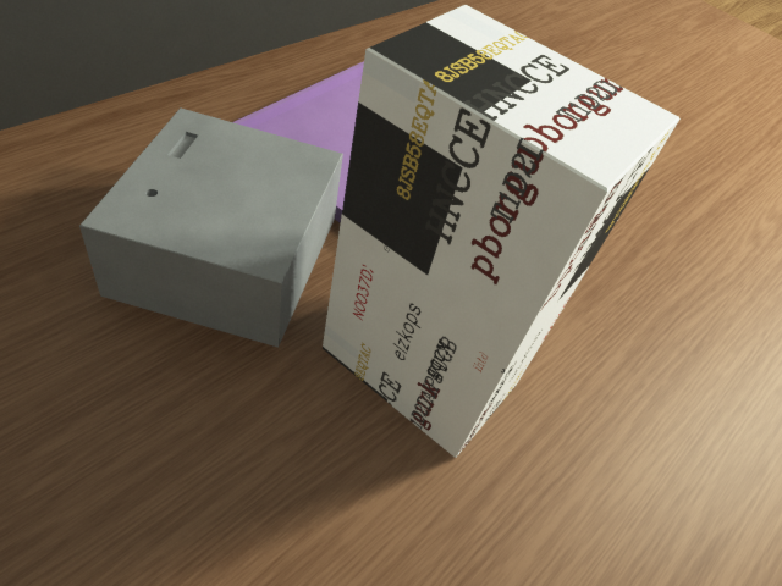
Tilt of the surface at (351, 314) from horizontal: 90°
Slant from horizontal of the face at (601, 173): 0°
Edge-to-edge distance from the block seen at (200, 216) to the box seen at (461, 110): 2.5 cm
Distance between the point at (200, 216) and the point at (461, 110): 18.6 cm
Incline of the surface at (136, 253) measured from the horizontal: 90°
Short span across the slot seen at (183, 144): 0.8 cm
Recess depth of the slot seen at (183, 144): 0.3 cm
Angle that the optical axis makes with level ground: 49°
